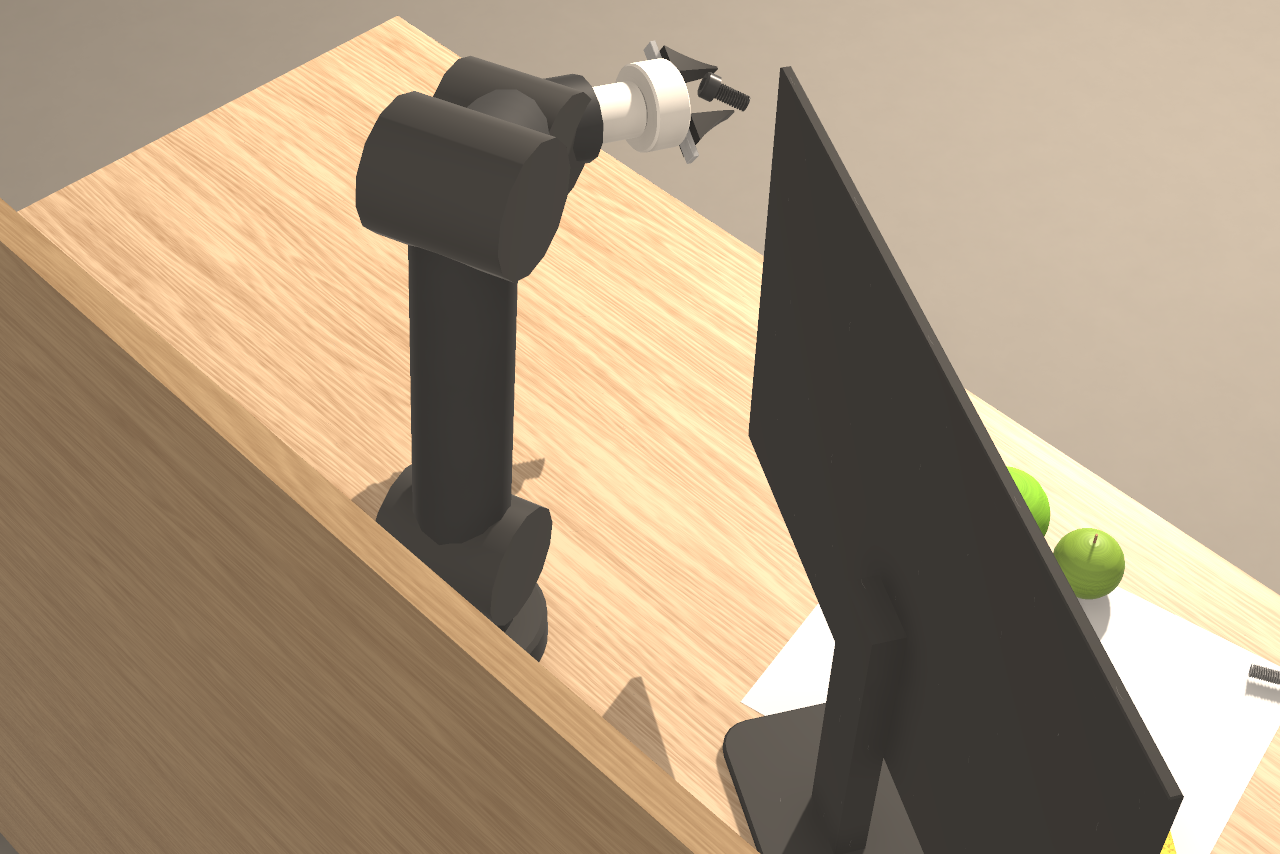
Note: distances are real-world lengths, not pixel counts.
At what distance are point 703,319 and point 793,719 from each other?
485 mm

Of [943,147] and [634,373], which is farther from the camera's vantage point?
[943,147]

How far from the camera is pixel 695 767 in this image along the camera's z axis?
4.975 feet

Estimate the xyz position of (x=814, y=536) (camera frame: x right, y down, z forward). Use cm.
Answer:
(13.3, 8.4, 144.3)

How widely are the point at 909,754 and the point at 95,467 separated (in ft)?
1.894

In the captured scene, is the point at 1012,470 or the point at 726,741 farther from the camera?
the point at 1012,470

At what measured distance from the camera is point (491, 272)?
1.263m

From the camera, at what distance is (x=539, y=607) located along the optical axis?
158.0 cm

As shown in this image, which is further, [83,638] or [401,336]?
[401,336]

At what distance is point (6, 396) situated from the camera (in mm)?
1215

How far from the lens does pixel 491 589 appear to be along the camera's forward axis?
1449 millimetres

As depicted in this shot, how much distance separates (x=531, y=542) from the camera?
1.494 m

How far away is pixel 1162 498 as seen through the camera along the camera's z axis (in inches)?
103.21

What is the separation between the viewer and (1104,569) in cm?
160.1

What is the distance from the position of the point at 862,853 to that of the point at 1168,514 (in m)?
1.292

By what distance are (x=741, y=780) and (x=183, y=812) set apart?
1.430ft

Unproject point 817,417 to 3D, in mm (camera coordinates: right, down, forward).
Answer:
(129, -7, 1378)
